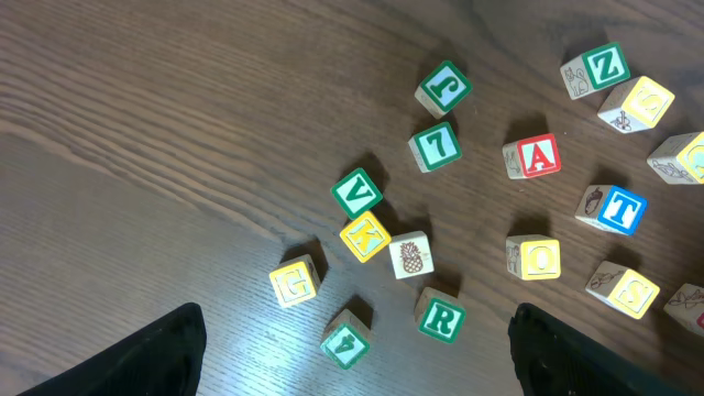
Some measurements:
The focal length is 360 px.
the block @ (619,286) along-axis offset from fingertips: 14.5 centimeters
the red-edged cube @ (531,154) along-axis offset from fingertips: 18.8 centimeters
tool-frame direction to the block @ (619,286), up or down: Down
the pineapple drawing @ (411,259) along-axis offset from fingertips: 15.6 centimeters
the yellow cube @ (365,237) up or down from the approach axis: Down
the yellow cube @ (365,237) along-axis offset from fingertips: 16.4 centimeters
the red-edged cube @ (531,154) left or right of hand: Right
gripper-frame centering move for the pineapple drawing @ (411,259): Right: 4.5 centimeters, down: 9.1 centimeters
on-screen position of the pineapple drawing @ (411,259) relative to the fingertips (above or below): Above
